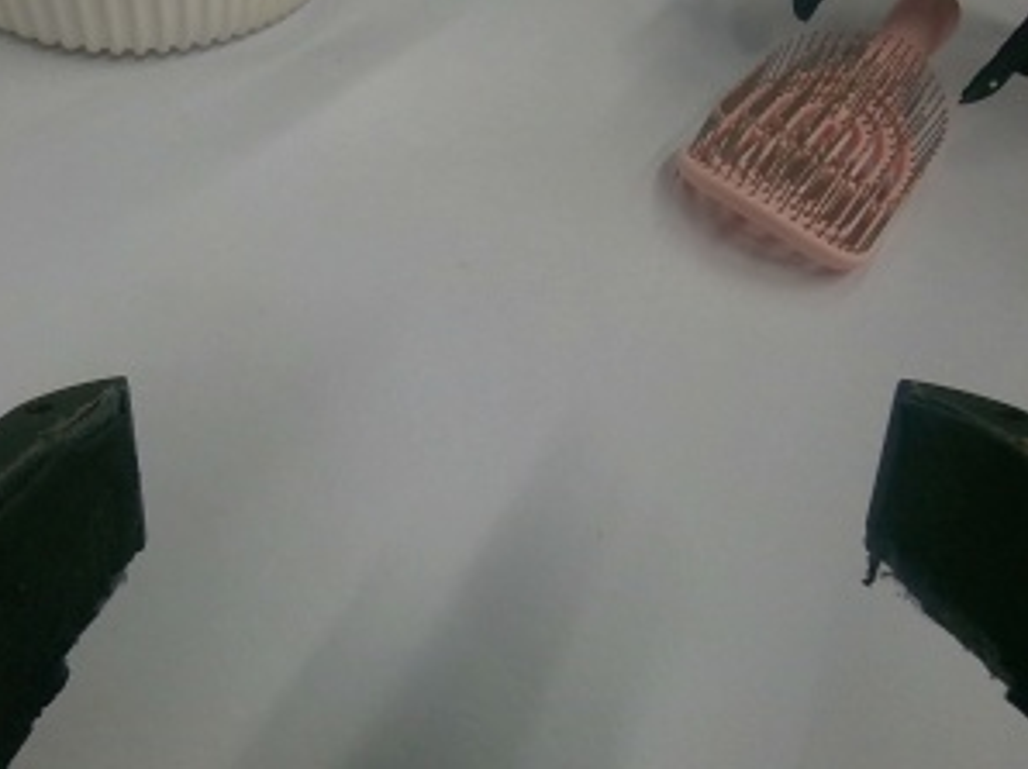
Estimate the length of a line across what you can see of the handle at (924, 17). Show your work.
Actual span ≈ 2.4 cm
Opposite edges: (897, 3), (950, 30)
Span in the image = sqrt((950 - 897)^2 + (30 - 3)^2) = 59 px
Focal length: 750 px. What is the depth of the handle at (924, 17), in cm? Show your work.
Distance = focal length * actual span / span in the image = 750 * 2.4 / 59 = 30.5 cm
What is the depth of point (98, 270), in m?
0.195
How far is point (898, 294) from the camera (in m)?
0.249
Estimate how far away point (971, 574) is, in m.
0.077
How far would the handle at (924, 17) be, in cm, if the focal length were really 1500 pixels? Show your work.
Distance = focal length * actual span / span in the image = 1500 * 2.4 / 59 = 61.0 cm
